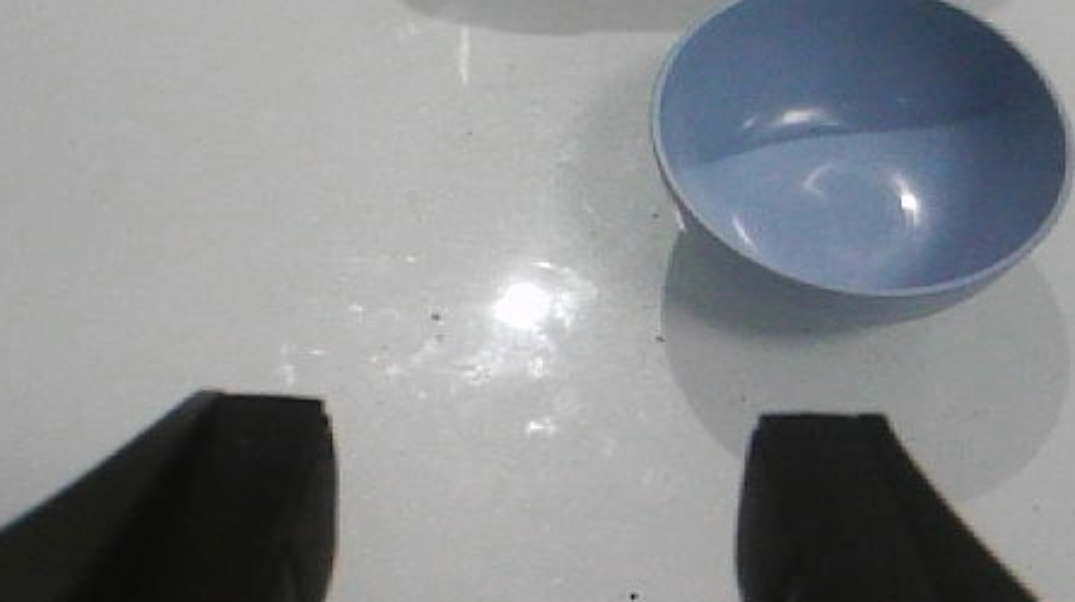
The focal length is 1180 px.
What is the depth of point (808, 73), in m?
0.441
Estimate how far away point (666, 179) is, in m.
0.371
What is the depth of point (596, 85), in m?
0.473
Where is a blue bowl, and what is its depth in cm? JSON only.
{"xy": [852, 133], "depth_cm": 44.3}
